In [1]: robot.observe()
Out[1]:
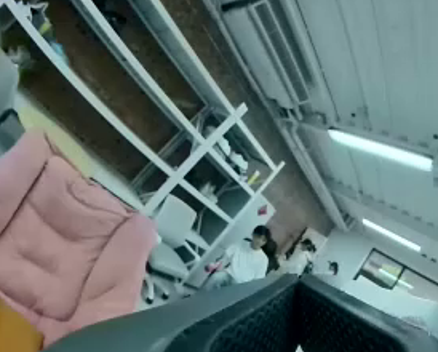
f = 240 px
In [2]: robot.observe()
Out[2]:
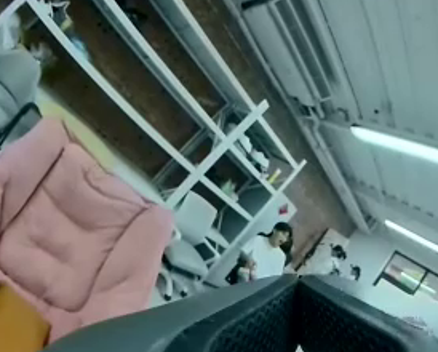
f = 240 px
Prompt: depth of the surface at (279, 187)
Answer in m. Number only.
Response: 3.0

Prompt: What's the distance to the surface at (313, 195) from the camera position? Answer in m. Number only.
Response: 4.3

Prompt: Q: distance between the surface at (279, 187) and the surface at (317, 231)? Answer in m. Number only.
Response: 2.4

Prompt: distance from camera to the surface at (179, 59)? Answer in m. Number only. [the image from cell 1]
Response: 2.5

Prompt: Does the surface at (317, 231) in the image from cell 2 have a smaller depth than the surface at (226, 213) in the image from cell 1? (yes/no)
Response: No

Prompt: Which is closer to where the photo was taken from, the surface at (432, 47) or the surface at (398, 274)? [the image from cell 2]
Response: surface at (432, 47)

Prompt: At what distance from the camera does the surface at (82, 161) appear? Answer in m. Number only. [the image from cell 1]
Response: 1.6

